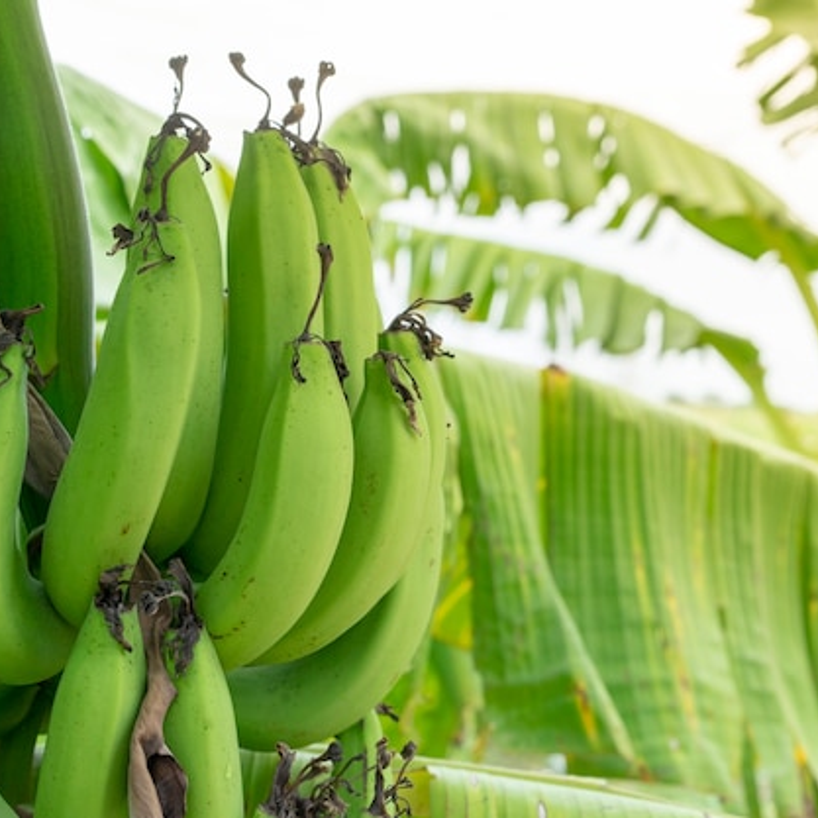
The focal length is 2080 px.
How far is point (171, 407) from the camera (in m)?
0.738
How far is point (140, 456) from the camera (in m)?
0.732
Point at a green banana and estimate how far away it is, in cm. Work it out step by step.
Location: (128, 407)
Edges: (73, 622), (187, 155)
Apparent span = sqrt((187 - 73)^2 + (622 - 155)^2) = 481 px
Real span ≈ 17.0 cm
Distance from the camera = focal length * real span / apparent span = 2080 * 17.0 / 481 = 73.5 cm
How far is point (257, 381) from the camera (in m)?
0.799
